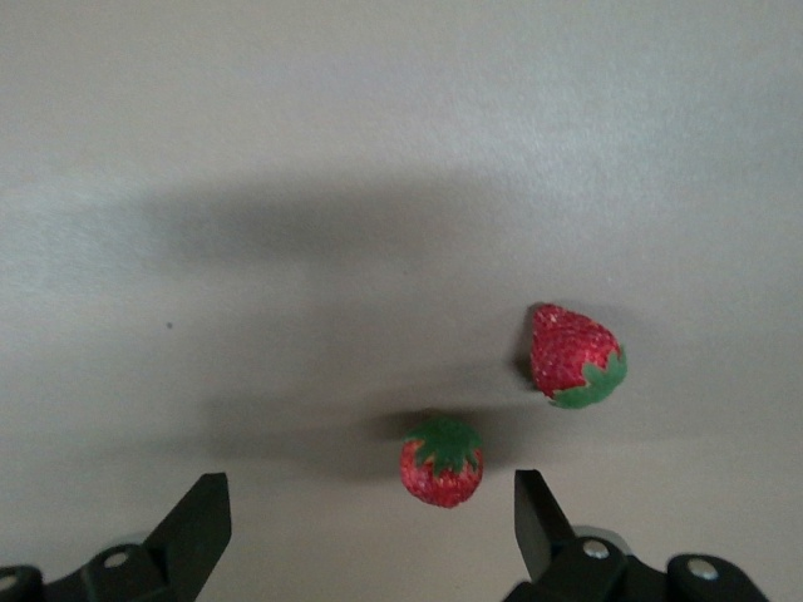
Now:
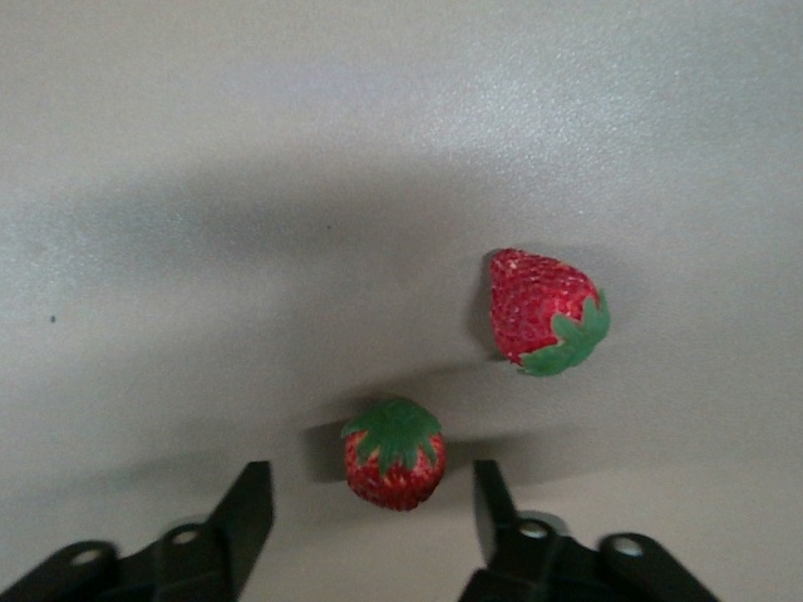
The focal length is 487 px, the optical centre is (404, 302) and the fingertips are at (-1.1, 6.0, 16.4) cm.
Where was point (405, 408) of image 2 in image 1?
[455, 423]
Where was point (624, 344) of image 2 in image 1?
[635, 387]
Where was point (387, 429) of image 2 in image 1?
[440, 440]
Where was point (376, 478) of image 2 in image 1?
[429, 479]
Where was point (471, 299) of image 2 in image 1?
[515, 339]
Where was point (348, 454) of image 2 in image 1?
[405, 457]
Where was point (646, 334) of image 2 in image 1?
[654, 380]
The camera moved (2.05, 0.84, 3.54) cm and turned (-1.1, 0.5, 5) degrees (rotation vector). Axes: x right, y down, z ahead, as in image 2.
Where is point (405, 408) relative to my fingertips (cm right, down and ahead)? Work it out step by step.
Same point in image 1: (455, 423)
Lens distortion: small
Corrected for the turn = (455, 423) rotated by (1.1, -0.5, -5) degrees = (460, 408)
Shift in x = 460 - 405 = 55 px
Pixels from centre = 460 - 404 = 56 px
Depth = (focal length × move right - pixels from centre × move ahead) / shift = (487 × 2.05 - 56 × 3.54) / 55 = (998.35 - 198.24) / 55 = 800.11 / 55 = 14.5 cm
Right of the camera = (x - centre x) × depth / focal length = (405 - 404) × 14.5 / 487 = 0.0 cm
Down from the camera = (y - centre y) × depth / focal length = (408 - 302) × 14.5 / 487 = 3.2 cm
Offset = (right, down, depth) - fingertips = (0.0, 3.2, 14.5) - (-1.1, 6.0, 16.4) = (1.1, -2.8, -1.9) cm
Between the fingers? no
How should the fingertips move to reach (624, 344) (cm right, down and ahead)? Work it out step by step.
Same point in image 1: (635, 387)
Lens distortion: small, but the point shifts too little to triangulate reliably
Depth ≈ 15.2 cm
Right of the camera = (x - centre x) × depth / focal length = (624 - 404) × 15.2 / 487 = 6.9 cm
Down from the camera = (y - centre y) × depth / focal length = (344 - 302) × 15.2 / 487 = 1.3 cm
Offset = (right, down, depth) - fingertips = (6.9, 1.3, 15.2) - (-1.1, 6.0, 16.4) = (8.0, -4.7, -1.2) cm
Between the fingers? no
